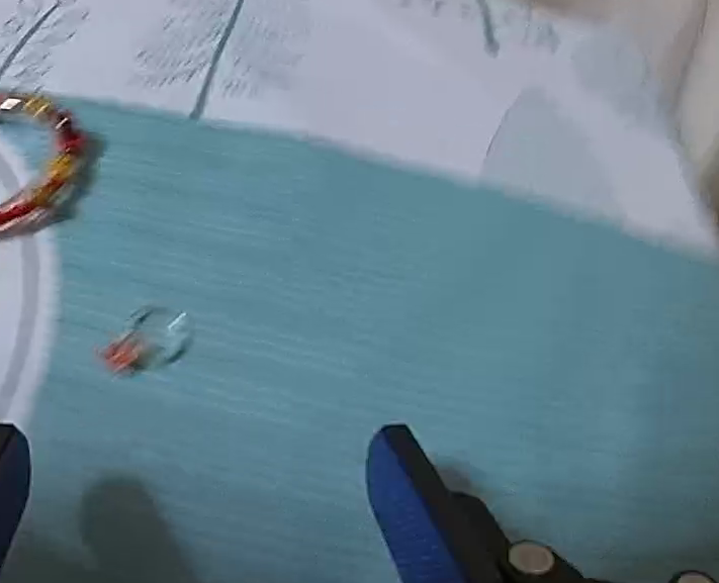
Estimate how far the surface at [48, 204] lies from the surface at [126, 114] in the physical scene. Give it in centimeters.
5 cm
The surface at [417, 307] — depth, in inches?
7 in
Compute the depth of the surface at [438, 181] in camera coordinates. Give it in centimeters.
21 cm
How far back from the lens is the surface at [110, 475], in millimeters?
133 mm
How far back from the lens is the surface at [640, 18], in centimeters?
32 cm
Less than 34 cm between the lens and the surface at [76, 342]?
yes
